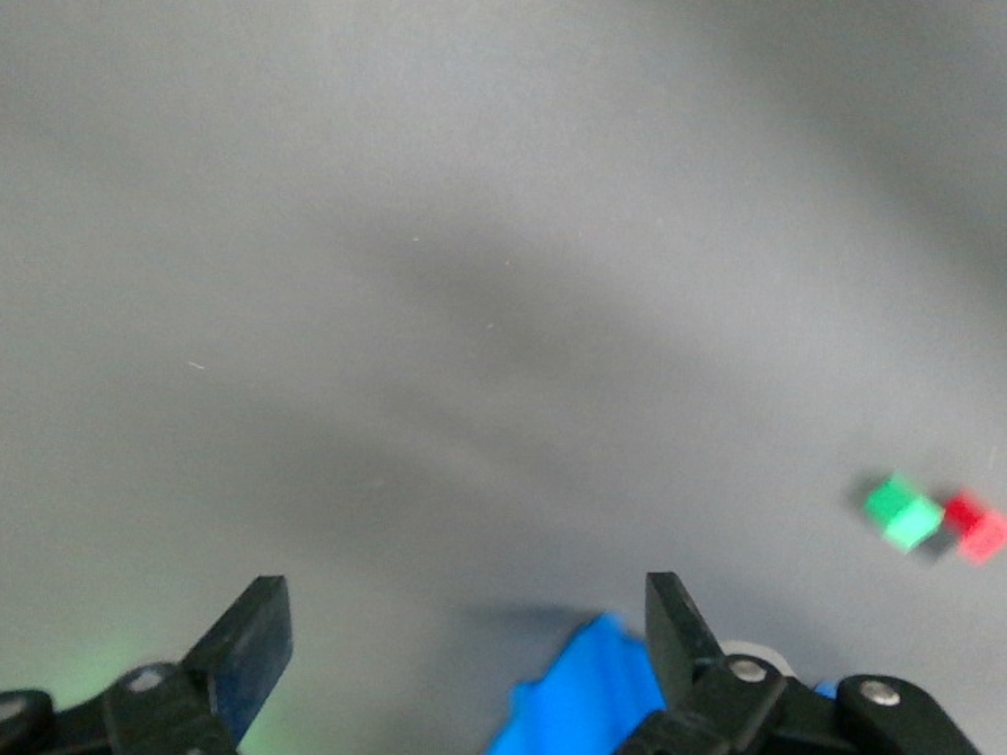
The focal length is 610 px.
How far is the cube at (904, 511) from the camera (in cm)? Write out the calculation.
Real span ≈ 4.5 cm
Endpoints: (883, 533), (922, 494)
Span in the image = √((922 − 883)² + (533 − 494)²) = 55 px
Depth = focal length × real span / span in the image = 610 × 4.5 / 55 = 49.9 cm
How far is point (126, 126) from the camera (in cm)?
36.8
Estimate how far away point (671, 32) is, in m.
0.363
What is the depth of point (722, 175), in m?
0.403
